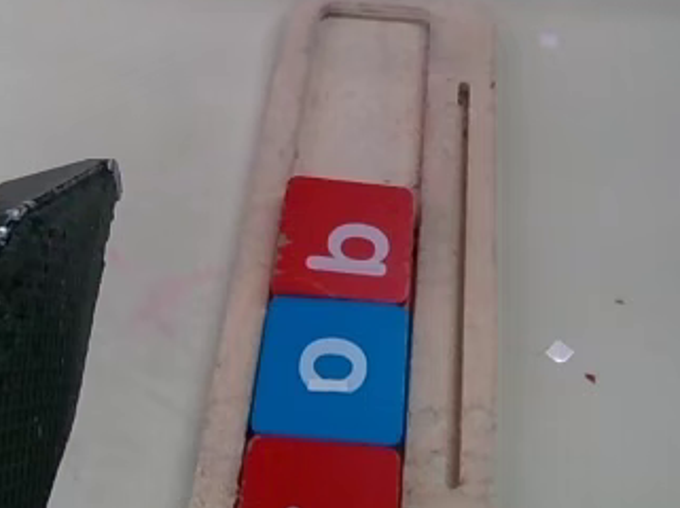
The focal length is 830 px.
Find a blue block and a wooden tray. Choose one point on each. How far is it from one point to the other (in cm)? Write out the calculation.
Blue block: at (335, 356), depth: about 17.4 cm
Wooden tray: at (382, 83), depth: about 22.2 cm
Difference across the image: about 6.1 cm
Depth difference = 22.2 - 17.4 = 4.8 cm
Distance = sqrt(difference across the image^2 + depth difference^2) = sqrt(6.1^2 + 4.8^2) = 7.8 cm
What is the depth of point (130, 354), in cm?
17.6
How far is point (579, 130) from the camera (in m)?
0.215
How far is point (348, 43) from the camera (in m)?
0.230
